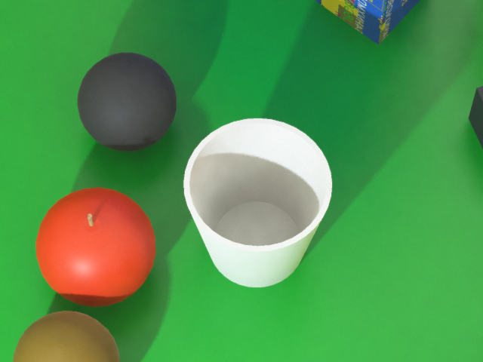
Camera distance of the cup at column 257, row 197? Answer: 89.4 centimeters
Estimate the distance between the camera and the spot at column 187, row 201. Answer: 81.6 centimeters
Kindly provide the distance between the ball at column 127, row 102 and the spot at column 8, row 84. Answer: 10.1 centimeters
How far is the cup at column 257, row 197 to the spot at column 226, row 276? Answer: 5.0 centimeters
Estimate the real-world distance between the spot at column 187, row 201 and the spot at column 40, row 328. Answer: 10.0 centimeters
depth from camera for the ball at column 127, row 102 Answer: 86.9 centimeters
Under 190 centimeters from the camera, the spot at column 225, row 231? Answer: Yes
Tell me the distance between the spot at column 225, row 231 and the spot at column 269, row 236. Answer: 2.5 centimeters
